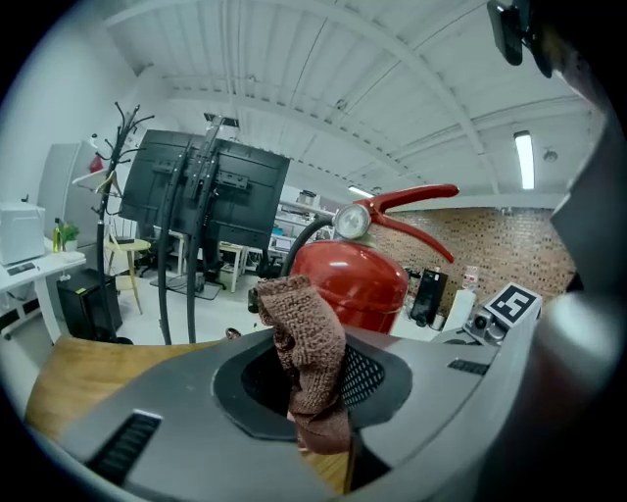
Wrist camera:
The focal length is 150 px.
Depth reading at the brown cloth? Reply in plain English. Don't guess: give skip if it isn't shown. Answer: It's 6.9 cm away.
please estimate depth for the surface at (435, 194)
Reply in plain English. Answer: Approximately 11.3 cm.
